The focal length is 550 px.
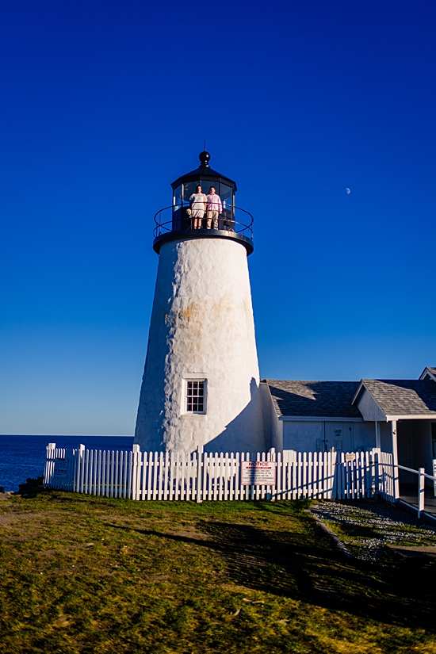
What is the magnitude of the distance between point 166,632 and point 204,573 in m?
2.16

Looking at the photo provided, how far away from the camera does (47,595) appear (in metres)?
6.52

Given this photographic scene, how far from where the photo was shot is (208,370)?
698 inches

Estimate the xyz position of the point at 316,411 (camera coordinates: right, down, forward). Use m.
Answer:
(3.16, 2.69, 17.75)

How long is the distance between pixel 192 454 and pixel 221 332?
400 centimetres

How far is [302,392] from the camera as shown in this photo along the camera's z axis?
19.1 meters

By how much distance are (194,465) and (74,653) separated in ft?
32.2

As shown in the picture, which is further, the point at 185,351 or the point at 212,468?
the point at 185,351

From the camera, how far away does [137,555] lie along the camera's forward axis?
854cm

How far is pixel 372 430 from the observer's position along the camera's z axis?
17.7 metres

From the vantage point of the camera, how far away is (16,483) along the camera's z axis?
48219mm

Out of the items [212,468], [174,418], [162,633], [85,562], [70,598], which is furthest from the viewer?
[174,418]

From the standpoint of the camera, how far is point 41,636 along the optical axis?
5.34 m

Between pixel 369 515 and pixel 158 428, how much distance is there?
24.0 ft

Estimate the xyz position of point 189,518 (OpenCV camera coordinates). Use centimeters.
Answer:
(-61, 417, 1212)

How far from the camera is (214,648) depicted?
5145 mm

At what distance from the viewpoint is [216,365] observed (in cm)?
1783

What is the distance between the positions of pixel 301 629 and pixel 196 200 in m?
15.3

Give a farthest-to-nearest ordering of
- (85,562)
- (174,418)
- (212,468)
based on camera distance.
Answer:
(174,418)
(212,468)
(85,562)

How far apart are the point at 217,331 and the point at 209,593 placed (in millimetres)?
11800

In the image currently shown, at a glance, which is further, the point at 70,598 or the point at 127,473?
the point at 127,473

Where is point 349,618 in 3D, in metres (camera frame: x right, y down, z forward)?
(1.39, 3.09, 5.88)

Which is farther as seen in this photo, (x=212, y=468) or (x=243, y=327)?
(x=243, y=327)
